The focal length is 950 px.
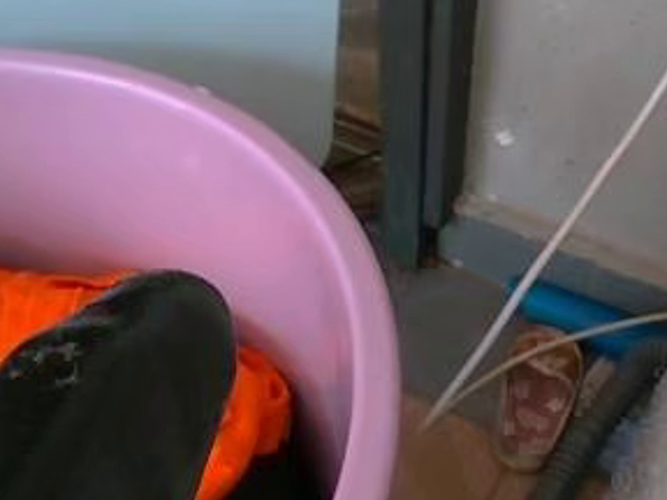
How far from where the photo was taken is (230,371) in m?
0.11

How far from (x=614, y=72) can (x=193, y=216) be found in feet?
1.85

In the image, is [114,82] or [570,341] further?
[570,341]

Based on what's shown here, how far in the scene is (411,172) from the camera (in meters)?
0.96

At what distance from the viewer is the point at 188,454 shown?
95 millimetres

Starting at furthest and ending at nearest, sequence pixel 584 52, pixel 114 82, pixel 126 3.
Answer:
1. pixel 584 52
2. pixel 126 3
3. pixel 114 82

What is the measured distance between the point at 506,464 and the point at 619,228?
10.32 inches

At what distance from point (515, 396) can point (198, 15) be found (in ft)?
1.93

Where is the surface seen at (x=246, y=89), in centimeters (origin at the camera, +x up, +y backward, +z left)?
(7.9, -47.5, 4.1)

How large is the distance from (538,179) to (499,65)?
124 mm

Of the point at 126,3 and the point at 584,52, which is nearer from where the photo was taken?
the point at 126,3

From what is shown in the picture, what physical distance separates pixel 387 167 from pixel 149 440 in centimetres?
90.1

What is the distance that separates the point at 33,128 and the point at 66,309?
2.92 inches

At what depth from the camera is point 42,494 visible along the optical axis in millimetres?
64

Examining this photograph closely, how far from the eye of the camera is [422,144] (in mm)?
941

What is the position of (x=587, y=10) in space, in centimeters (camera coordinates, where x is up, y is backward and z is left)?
(21.3, -81.7, -22.5)

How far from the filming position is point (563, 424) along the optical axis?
894mm

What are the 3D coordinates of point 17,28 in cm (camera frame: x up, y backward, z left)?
(9.6, -43.4, 13.5)

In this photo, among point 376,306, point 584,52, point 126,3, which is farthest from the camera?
point 584,52

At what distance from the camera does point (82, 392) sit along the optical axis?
0.07 m

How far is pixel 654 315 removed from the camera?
90.3 cm

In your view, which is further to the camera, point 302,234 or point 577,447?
point 577,447

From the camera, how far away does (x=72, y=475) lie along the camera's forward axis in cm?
6.7
